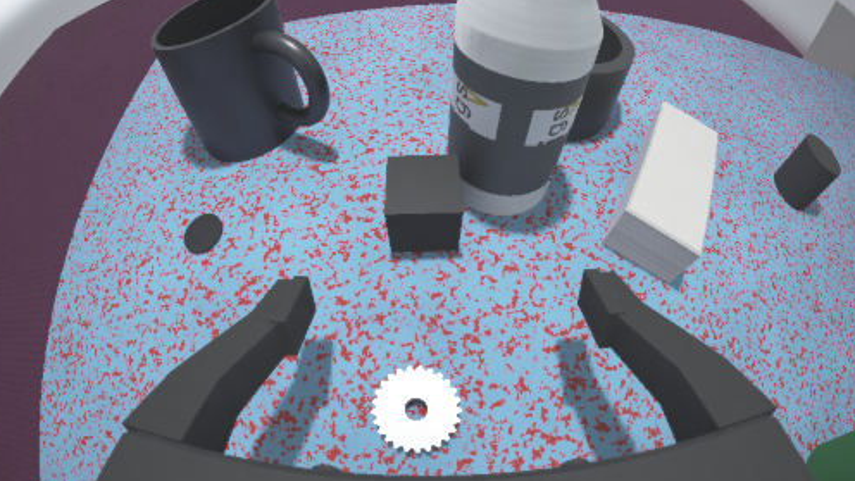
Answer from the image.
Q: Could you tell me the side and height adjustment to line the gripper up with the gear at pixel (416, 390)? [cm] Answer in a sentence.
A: Translate 1.0 cm to the left and 3.8 cm down.
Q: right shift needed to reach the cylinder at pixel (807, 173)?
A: yep
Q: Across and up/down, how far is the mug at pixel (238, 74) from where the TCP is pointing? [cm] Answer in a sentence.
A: Shift it 9.3 cm to the left and 6.5 cm up.
